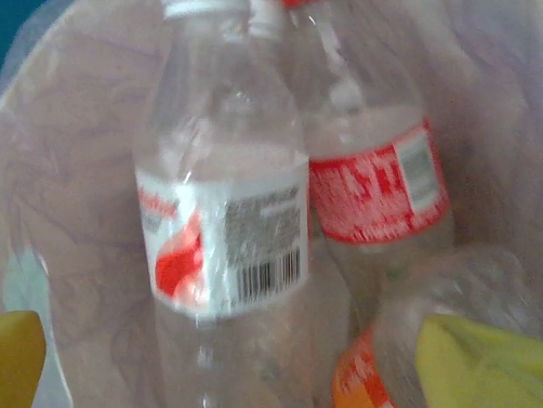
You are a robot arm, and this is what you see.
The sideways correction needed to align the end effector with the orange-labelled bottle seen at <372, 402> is 0.053 m to the right.
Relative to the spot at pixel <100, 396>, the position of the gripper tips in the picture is higher.
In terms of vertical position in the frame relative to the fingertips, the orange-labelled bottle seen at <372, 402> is further down.
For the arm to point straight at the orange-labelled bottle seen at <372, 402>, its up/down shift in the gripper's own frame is 0.070 m down.
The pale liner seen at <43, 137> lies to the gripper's left.
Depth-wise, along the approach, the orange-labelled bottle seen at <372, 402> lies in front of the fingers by 0.034 m.
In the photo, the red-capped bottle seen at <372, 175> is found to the right of the gripper.
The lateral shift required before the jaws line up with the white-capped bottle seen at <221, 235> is 0.003 m to the left.
